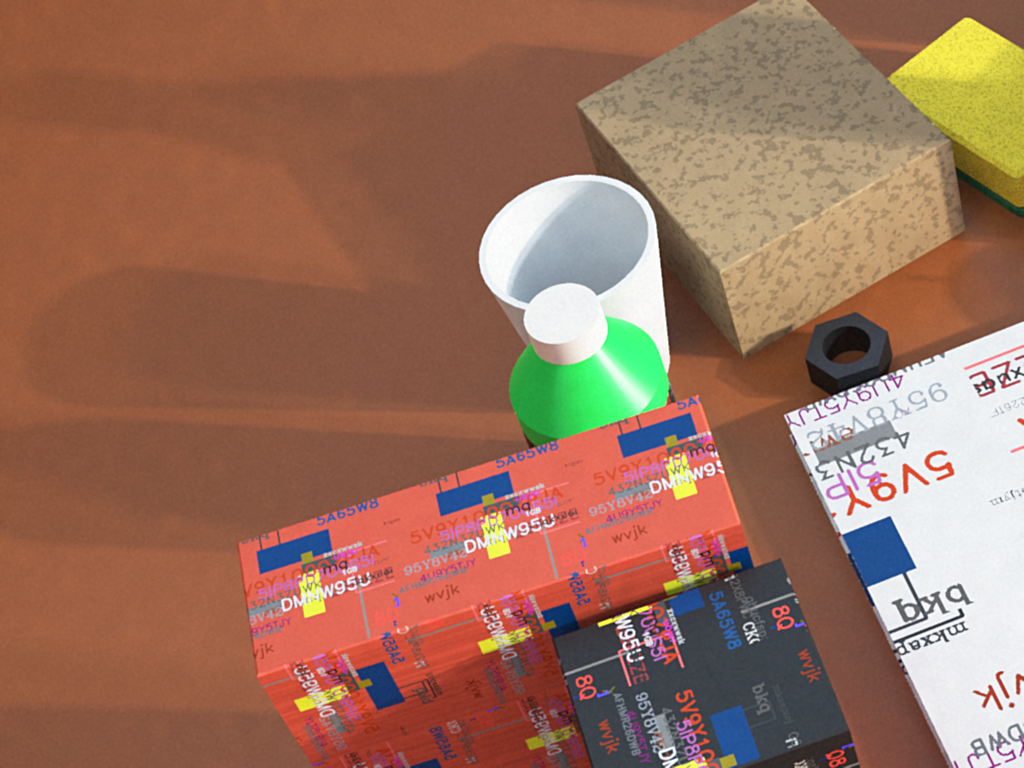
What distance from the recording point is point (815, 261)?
102.8 centimetres

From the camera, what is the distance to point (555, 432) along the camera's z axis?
3.050 ft

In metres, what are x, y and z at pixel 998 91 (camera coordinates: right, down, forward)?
(0.219, -0.132, 1.070)

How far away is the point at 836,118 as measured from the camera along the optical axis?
1042mm

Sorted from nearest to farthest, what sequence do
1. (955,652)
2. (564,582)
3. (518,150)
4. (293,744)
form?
1. (564,582)
2. (955,652)
3. (293,744)
4. (518,150)

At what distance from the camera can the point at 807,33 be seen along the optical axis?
108.0 centimetres

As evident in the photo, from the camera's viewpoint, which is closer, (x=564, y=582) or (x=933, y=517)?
(x=564, y=582)

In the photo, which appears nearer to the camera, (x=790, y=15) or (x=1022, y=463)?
(x=1022, y=463)

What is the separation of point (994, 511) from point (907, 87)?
23.2cm

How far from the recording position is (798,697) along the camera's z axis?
2.329ft

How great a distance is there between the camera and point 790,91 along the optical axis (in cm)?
106.0

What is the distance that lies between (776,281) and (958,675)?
0.203 m

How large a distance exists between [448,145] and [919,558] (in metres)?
0.359

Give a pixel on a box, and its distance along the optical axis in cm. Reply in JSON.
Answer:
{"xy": [775, 168], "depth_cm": 103.3}

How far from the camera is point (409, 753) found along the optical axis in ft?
2.599

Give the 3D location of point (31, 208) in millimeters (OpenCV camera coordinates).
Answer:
(-248, -91, 1230)

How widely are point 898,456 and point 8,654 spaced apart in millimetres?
398

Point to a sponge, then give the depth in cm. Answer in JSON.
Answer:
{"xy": [974, 106], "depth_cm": 106.8}

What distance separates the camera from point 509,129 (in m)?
1.177
